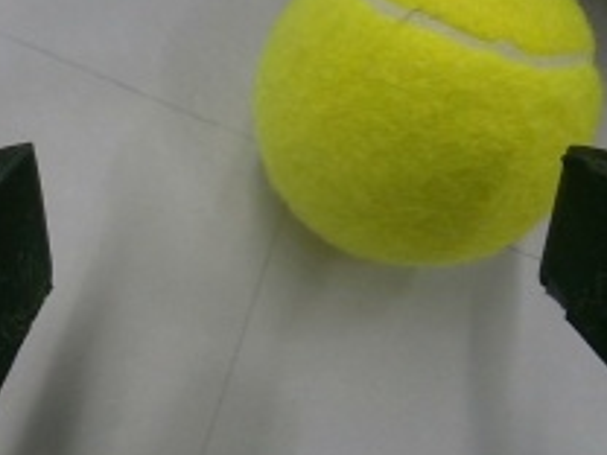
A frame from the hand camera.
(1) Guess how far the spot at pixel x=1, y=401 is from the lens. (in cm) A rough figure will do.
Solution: 11
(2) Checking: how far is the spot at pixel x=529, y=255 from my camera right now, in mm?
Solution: 170
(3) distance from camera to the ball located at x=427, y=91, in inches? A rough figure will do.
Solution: 4
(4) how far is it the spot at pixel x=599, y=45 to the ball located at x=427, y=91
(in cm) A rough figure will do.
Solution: 15
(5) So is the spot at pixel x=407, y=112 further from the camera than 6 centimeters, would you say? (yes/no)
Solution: yes
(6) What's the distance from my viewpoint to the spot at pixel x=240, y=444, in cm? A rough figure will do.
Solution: 12
